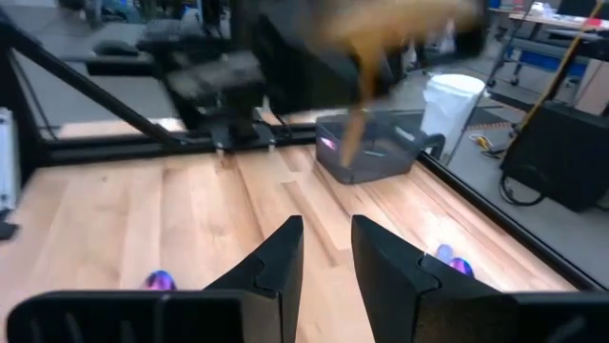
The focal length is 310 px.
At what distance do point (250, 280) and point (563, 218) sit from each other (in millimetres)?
2527

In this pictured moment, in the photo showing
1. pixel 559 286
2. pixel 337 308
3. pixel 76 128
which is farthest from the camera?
pixel 76 128

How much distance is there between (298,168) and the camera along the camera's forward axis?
0.613 meters

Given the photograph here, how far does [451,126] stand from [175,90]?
2406 millimetres

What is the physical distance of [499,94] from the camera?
3.617 meters

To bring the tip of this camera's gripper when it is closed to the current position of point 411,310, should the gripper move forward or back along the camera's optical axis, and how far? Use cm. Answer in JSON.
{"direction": "back", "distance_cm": 4.5}

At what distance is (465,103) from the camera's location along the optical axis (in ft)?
7.015

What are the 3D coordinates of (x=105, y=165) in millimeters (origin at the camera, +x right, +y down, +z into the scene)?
(-355, -15, 551)

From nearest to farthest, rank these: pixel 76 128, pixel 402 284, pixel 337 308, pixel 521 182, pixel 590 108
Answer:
pixel 402 284 < pixel 337 308 < pixel 76 128 < pixel 521 182 < pixel 590 108

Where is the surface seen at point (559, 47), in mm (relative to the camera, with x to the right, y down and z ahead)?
(2654, -1311, 3162)

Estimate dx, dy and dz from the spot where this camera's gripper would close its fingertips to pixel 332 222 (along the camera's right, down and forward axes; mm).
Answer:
(36, 58, 376)

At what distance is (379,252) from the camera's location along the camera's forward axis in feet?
0.261

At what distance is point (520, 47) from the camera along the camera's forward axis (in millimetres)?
3508

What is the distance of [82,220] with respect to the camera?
0.434m

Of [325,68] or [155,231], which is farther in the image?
[155,231]

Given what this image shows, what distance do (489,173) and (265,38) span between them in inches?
103.94

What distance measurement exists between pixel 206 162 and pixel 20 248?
293mm

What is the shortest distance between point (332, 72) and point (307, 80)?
0.015 metres

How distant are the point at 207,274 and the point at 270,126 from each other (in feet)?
1.306

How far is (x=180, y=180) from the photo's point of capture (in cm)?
53.6

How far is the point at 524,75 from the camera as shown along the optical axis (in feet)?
12.269

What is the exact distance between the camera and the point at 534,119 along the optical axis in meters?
2.057

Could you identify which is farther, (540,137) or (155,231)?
(540,137)

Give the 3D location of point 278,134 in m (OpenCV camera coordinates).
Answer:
(-0.054, -0.087, 0.686)

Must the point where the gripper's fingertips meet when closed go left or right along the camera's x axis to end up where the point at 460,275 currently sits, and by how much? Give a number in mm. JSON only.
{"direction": "right", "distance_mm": 23}

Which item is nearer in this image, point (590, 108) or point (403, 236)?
point (403, 236)

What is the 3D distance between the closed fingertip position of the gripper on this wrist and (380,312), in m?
0.035
